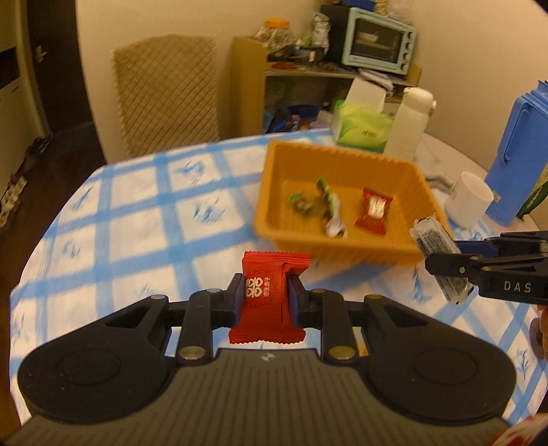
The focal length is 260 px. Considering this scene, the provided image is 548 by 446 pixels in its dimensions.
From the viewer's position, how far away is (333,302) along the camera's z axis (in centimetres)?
9.0

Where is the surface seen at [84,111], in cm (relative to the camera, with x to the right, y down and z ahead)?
(-202.7, -117.0, 211.6)

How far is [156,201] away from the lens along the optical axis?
0.387m

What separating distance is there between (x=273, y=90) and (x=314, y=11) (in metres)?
0.511

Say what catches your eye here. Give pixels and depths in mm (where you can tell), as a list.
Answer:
- small green-wrapped sweet (299, 202): 388 mm
- pale blue toaster oven (378, 40): 954 mm
- red-and-white packet (375, 210): 361 mm
- red snack packet (269, 298): 138 mm
- clear packet (436, 246)
- green-and-white wrapper (330, 209): 362 mm

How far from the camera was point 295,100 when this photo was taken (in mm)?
1327

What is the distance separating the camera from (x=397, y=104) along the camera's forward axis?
113.9 cm

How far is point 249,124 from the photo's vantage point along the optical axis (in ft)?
3.574

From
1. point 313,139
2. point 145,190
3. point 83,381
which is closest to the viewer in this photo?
point 83,381

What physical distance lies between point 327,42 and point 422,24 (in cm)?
56.4

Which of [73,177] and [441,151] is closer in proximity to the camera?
[441,151]

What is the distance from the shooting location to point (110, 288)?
27.3 cm

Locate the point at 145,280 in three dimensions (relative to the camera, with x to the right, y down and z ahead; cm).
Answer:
(-15.3, 7.9, 28.9)

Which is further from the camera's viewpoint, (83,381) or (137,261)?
(137,261)

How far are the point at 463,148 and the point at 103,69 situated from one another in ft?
5.769

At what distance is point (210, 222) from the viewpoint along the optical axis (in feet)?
1.196

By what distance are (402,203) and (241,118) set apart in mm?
957

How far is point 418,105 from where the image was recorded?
0.390 meters
